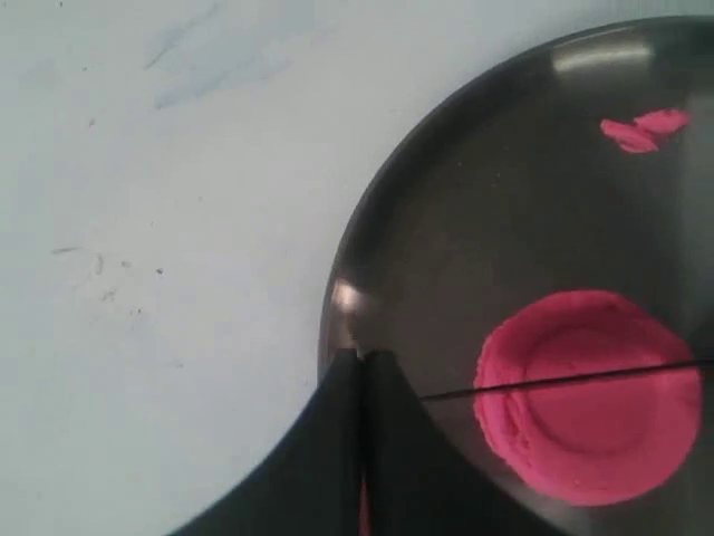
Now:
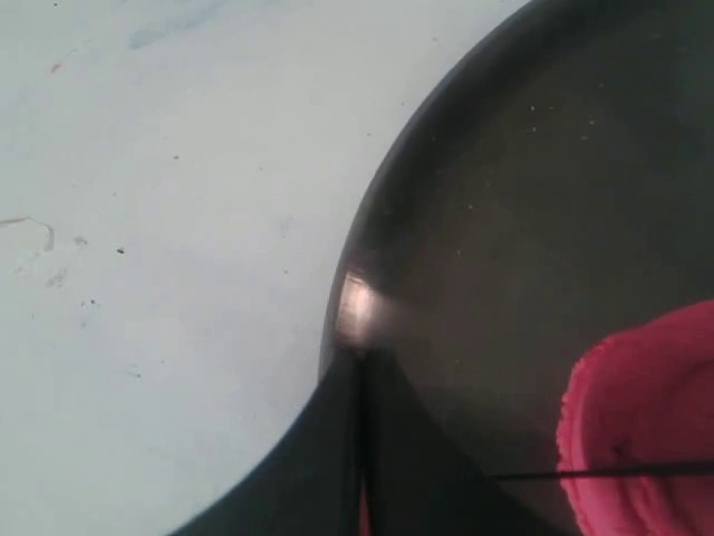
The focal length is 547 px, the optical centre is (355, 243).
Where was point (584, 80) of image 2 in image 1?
[497, 149]
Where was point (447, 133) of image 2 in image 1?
[404, 185]
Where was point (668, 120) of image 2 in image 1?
[551, 178]
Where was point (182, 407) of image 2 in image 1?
[215, 386]
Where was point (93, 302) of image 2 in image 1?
[139, 312]
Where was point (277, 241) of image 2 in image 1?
[281, 263]
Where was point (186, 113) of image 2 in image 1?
[206, 164]
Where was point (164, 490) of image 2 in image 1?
[204, 447]
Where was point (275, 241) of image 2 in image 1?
[280, 263]
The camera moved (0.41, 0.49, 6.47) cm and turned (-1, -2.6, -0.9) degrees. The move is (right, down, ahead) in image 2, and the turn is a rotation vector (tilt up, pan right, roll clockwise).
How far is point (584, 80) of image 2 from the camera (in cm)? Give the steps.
In image 1: (497, 149)
Lens distortion: small
Corrected for the turn = (497, 149) rotated by (1, 2.6, 0.9) degrees = (526, 140)
Parallax in y = 140 - 80 = 60 px
Pixels from centre = 140 - 243 = -103 px
Depth = (focal length * move down - pixels from centre * move ahead) / parallax = (547 * 0.49 - (-103) * 6.47) / 60 = (268.03 - (-666.41)) / 60 = 934.44 / 60 = 15.6 cm
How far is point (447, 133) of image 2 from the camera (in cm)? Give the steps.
In image 1: (404, 185)
Lens distortion: small
Corrected for the turn = (404, 185) rotated by (1, 2.6, 0.9) degrees = (430, 176)
Parallax in y = 176 - 133 = 43 px
Pixels from centre = 176 - 243 = -67 px
Depth = (focal length * move down - pixels from centre * move ahead) / parallax = (547 * 0.49 - (-67) * 6.47) / 43 = (268.03 - (-433.49)) / 43 = 701.52 / 43 = 16.3 cm
